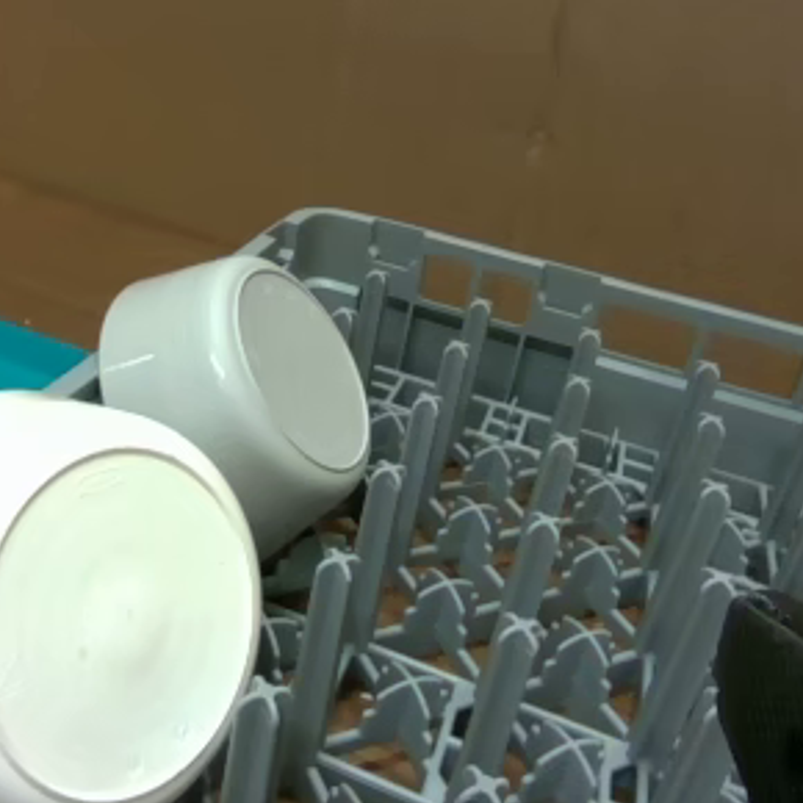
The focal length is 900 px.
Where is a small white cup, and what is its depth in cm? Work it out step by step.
Position in the image: (228, 361)
Opposite edges: (142, 283), (352, 489)
Size in the image = sqrt((352 - 142)^2 + (489 - 283)^2) = 294 px
Real size: about 10.6 cm
Depth = focal length * real size / size in the image = 900 * 10.6 / 294 = 32.4 cm
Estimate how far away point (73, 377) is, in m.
0.307
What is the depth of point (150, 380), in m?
0.299
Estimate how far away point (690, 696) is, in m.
0.282
